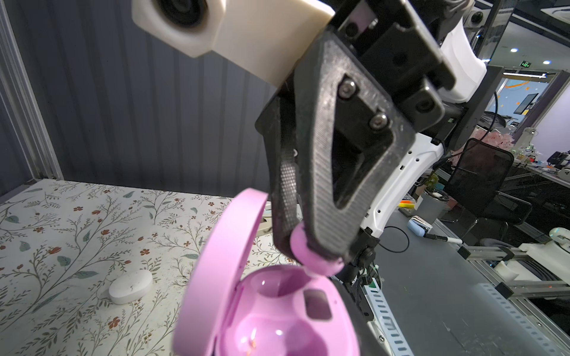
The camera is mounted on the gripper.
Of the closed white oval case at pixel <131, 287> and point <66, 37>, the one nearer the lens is the closed white oval case at pixel <131, 287>.
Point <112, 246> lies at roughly 0.413 metres from the camera.
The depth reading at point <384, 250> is 0.583 metres.
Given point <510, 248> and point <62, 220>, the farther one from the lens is point <510, 248>.
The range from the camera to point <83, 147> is 0.554 metres.
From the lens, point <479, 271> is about 0.608 metres away.
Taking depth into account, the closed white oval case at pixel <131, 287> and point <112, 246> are 0.135 metres apart.
